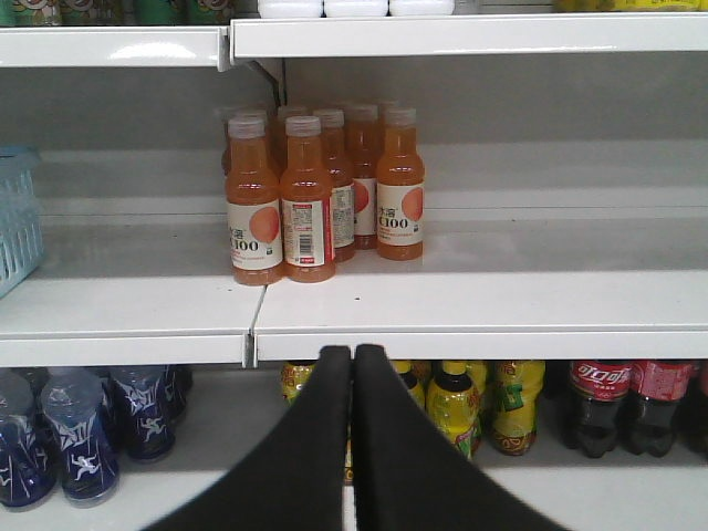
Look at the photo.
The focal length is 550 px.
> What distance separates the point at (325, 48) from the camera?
The image puts the point at (325, 48) at a depth of 45.5 cm.
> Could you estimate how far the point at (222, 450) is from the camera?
The camera is separated from the point at (222, 450) by 83.0 cm.
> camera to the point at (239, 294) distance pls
Measured from the camera, the point at (239, 294) is 65.0 cm away.
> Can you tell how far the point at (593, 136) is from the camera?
Relative to the camera, the point at (593, 136) sits at a depth of 84.2 cm.
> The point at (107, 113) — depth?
In this image, the depth of the point at (107, 113) is roughly 82.9 cm.
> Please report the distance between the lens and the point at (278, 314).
The point at (278, 314) is at a depth of 60.4 cm.
